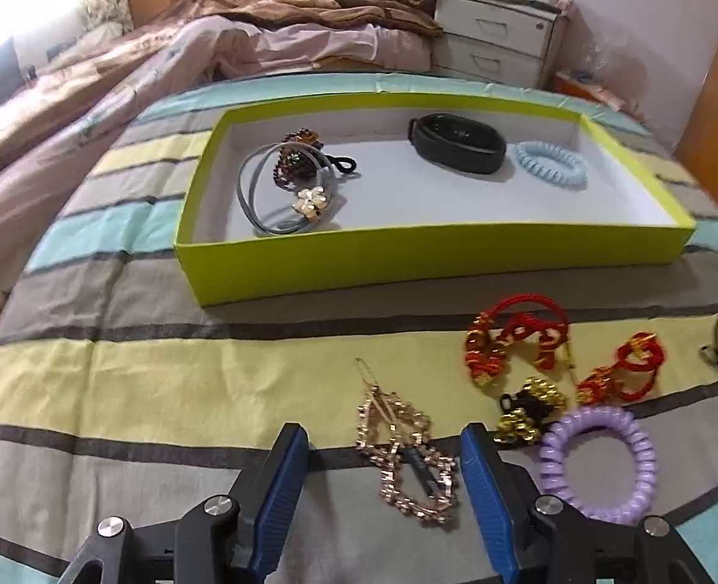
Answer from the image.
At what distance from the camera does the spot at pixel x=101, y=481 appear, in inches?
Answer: 4.1
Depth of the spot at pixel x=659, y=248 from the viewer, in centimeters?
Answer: 16.8
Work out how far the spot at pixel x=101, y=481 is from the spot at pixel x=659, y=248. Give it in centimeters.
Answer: 29.4
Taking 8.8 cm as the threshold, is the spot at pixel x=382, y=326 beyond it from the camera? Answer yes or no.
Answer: Yes
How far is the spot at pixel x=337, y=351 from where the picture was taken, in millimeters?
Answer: 143
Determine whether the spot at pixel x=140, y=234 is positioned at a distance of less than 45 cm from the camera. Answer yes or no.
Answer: Yes
